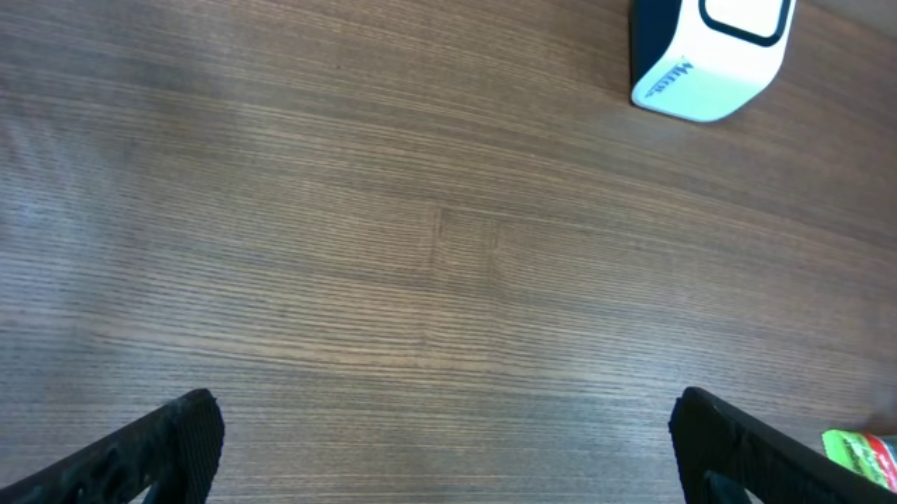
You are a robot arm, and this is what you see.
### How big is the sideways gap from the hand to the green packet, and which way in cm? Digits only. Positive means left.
-29.1

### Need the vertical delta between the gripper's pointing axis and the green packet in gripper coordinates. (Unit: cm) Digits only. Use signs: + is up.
-19.5

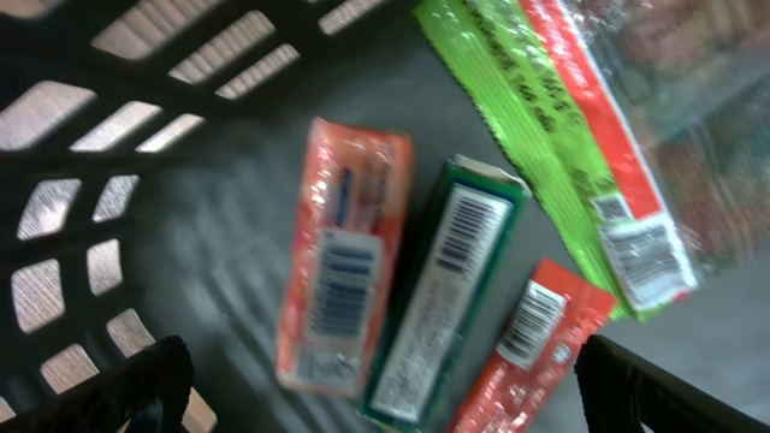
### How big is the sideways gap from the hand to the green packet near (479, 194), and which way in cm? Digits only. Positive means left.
-2.9

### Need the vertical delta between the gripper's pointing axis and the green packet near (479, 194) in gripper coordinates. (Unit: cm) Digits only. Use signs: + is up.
+2.7

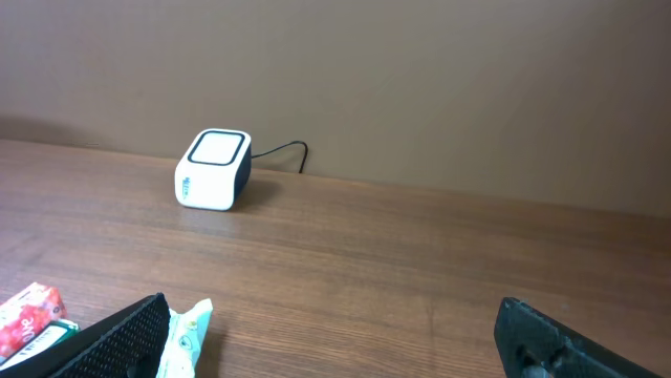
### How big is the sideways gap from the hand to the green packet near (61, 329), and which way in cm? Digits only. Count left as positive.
+20.9

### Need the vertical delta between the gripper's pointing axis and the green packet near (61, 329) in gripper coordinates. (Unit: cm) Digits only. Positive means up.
-13.5

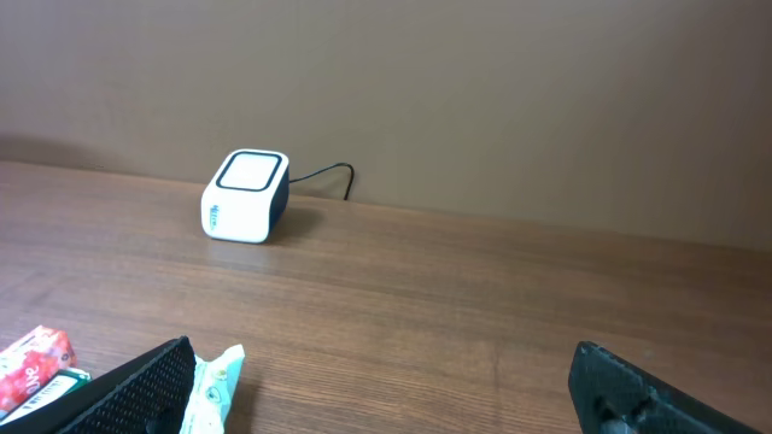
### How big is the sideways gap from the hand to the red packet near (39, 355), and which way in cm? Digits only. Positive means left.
+22.8

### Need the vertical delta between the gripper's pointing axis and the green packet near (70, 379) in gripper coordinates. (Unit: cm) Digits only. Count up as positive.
-13.7

